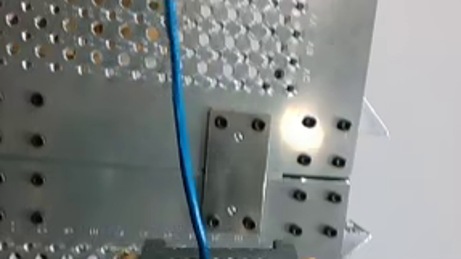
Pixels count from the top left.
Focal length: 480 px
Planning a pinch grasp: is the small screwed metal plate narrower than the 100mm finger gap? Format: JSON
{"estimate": true}
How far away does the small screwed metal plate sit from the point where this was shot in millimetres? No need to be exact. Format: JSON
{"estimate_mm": 394}
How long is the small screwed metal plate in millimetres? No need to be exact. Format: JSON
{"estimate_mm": 98}
